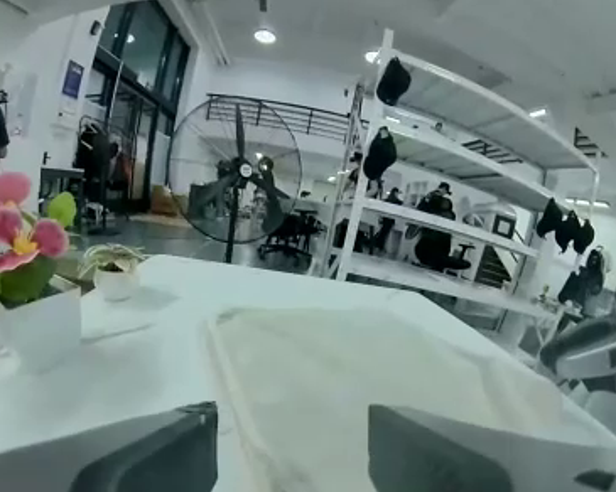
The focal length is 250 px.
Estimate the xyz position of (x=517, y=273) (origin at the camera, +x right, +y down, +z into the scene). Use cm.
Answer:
(208.4, 20.6, 215.2)

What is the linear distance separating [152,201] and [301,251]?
4115 millimetres

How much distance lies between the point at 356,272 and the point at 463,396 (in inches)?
46.31

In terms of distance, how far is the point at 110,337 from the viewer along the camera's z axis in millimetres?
209

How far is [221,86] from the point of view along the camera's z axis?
6.724m

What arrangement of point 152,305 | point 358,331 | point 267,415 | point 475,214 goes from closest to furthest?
1. point 267,415
2. point 152,305
3. point 358,331
4. point 475,214

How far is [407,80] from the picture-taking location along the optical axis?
1194 millimetres

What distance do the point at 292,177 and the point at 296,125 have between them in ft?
20.650

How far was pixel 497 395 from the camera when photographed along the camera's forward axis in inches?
9.43

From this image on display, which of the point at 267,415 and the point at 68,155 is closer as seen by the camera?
the point at 267,415

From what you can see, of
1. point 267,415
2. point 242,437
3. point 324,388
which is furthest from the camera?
point 324,388

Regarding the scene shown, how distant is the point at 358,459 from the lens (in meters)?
0.137

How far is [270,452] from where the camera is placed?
13.2cm

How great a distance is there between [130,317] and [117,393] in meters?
0.135

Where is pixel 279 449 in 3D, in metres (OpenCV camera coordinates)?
(-0.018, 0.135, 0.136)

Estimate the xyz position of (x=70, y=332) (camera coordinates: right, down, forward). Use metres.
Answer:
(-0.203, 0.067, 0.157)

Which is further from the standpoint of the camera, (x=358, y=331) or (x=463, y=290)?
(x=463, y=290)

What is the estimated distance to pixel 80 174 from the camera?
7.961 ft

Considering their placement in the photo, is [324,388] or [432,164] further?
[432,164]

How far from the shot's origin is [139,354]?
198 millimetres

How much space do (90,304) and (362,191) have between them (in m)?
1.267

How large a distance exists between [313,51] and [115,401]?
8.077 m

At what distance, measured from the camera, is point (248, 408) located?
16.8 cm
